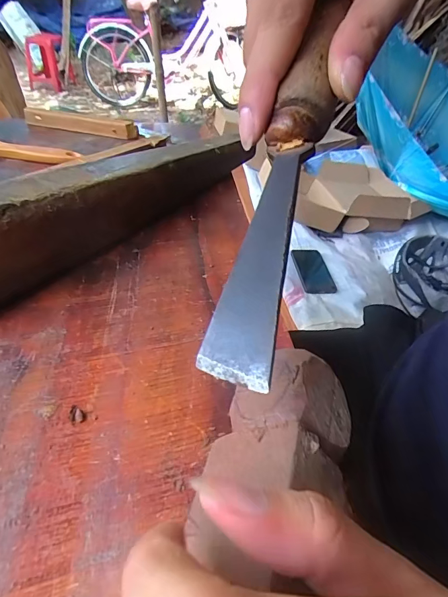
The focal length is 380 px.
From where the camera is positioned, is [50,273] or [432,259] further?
[432,259]

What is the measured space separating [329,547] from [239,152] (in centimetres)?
38.6

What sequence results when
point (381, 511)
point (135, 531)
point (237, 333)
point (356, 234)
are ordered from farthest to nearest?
point (356, 234)
point (381, 511)
point (135, 531)
point (237, 333)

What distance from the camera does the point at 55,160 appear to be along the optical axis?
40.9 centimetres

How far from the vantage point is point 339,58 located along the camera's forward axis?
0.515 feet

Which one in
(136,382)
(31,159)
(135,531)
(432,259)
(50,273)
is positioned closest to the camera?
(135,531)

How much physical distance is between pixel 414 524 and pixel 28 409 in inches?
11.39

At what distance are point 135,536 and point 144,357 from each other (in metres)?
0.090

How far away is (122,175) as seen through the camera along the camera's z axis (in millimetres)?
282

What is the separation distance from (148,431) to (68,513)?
1.78 inches

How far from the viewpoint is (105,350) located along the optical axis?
0.708 feet

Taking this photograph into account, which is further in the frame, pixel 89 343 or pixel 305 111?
pixel 89 343

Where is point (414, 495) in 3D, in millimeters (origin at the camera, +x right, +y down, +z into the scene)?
(151, 156, 300)

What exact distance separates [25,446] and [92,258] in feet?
0.472

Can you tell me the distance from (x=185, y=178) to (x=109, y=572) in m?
0.293

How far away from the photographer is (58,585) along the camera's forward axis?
13.4 centimetres

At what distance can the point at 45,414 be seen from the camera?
184mm

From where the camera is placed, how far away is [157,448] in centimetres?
17.4

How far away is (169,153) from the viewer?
338 mm

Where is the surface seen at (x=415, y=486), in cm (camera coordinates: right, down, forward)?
(15.3, 15.1, 30.2)

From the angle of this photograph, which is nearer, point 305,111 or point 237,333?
point 237,333

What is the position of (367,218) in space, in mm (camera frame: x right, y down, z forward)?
(447, -248, 1175)

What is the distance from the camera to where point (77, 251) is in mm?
263
